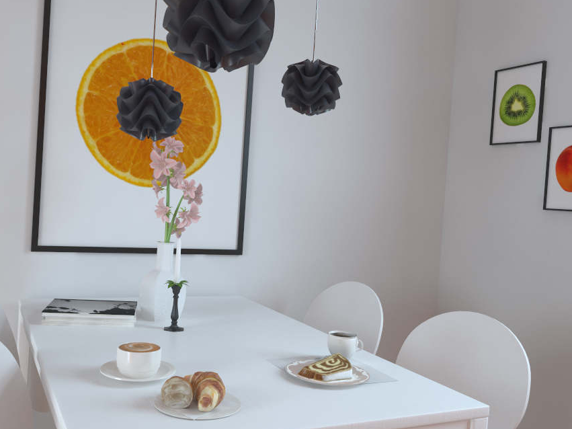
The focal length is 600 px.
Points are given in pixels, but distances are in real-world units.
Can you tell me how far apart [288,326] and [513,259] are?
3.77 feet

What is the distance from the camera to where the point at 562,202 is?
2330mm

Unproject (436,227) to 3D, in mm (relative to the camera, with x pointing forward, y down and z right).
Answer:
(2877, 62, 712)

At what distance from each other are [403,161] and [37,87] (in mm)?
1599

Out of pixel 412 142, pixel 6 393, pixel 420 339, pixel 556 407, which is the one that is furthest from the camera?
pixel 412 142

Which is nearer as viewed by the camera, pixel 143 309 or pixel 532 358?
pixel 143 309

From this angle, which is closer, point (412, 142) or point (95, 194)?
point (95, 194)

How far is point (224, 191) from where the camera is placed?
2.34m

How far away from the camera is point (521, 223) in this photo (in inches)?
98.5

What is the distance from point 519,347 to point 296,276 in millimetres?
1056

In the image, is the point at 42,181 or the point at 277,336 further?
the point at 42,181

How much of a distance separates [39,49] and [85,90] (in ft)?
0.66

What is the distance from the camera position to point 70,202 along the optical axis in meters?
2.07

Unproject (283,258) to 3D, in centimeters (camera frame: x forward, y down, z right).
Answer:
(250, 18, -1)

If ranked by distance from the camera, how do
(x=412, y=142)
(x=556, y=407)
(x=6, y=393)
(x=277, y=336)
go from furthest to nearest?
(x=412, y=142) > (x=556, y=407) > (x=277, y=336) > (x=6, y=393)

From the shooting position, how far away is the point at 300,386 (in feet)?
4.23

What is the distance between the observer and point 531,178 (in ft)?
8.10

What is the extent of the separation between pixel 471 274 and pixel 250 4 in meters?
1.71

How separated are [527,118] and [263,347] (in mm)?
1562

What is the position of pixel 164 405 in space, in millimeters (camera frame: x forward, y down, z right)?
(1097, 354, -226)

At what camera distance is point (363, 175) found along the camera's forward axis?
2663 mm

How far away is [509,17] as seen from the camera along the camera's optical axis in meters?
2.60

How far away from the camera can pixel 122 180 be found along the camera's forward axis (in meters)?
2.15
